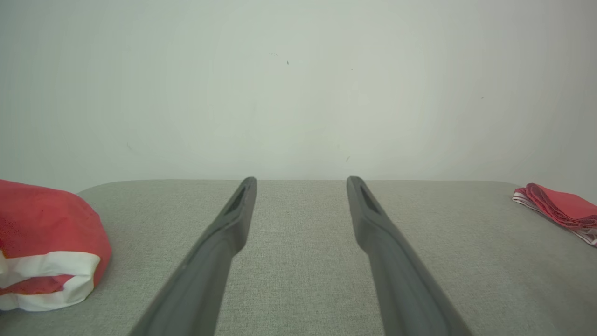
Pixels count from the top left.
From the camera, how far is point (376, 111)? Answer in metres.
0.612 m.
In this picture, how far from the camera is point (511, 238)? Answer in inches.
13.6 in.
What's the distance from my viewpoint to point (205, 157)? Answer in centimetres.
61.5 cm.
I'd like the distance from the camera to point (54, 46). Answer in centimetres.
48.0 cm.
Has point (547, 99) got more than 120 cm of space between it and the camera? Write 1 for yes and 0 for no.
0
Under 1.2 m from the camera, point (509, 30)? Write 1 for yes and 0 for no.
1
